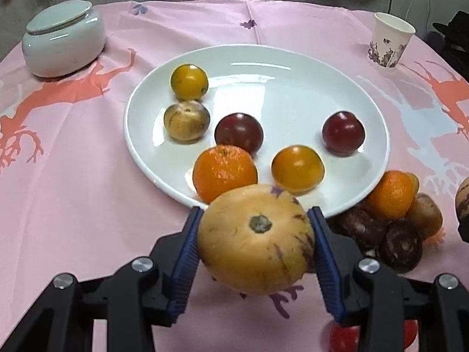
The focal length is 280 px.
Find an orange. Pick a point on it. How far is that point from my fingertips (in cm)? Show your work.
Where the fingertips would meet: at (254, 213), depth: about 13.1 cm
Orange: at (223, 167), depth: about 18.5 cm
Forward = object depth - fingertip depth = 18.5 - 13.1 = 5.4 cm
Right of the fingertips: about -2.1 cm
Down from the fingertips: about -1.7 cm
Distance = sqrt(forward^2 + right^2 + down^2) = sqrt(5.4^2 + (-2.1)^2 + (-1.7)^2) = 6.0 cm
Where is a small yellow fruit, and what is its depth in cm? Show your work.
Location: (188, 82)
Edge pixels: (170, 82), (208, 82)
Size in the image = 208 - 170 = 38 px
Real size: about 4.0 cm
Depth = focal length * real size / size in the image = 280 * 4.0 / 38 = 29.5 cm
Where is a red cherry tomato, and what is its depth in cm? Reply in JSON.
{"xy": [343, 339], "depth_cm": 13.0}
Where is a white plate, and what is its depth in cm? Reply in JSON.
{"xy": [288, 90], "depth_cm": 33.0}
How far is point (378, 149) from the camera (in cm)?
24.2
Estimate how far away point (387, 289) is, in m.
0.065
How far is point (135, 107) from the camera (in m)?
0.246
